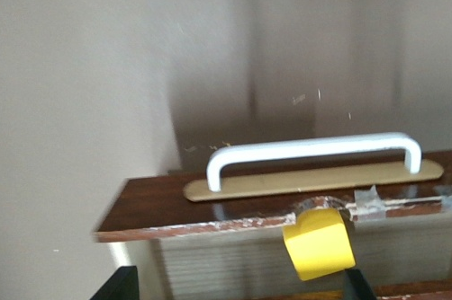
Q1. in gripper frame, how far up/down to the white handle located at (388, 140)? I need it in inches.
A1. 2.2 inches up

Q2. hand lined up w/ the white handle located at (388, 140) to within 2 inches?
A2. nope

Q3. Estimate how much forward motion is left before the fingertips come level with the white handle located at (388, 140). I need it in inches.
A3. 4.2 inches

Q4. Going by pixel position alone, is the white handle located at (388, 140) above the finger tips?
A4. yep

